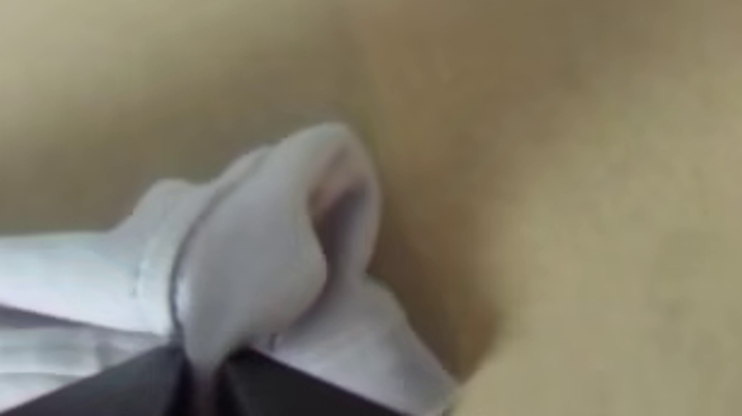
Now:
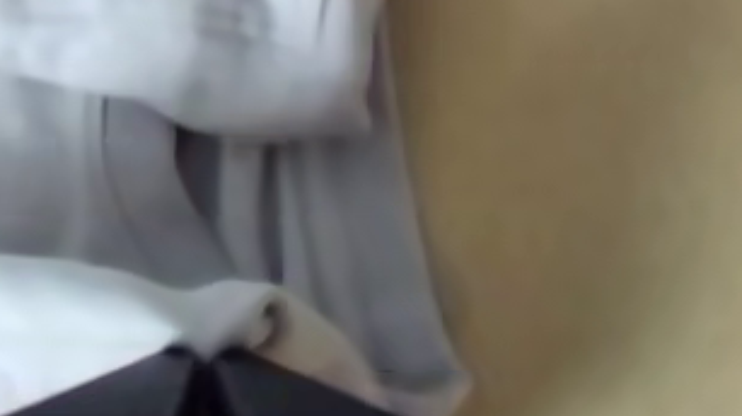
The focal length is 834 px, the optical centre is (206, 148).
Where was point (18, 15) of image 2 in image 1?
out of view
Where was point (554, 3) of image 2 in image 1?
out of view
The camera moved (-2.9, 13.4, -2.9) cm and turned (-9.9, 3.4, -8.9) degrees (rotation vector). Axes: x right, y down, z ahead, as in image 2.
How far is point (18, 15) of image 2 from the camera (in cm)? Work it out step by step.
In image 1: out of view, so can't triangulate
Depth ≈ 20.0 cm
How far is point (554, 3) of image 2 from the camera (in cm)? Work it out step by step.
In image 1: out of view, so can't triangulate
Depth ≈ 19.5 cm
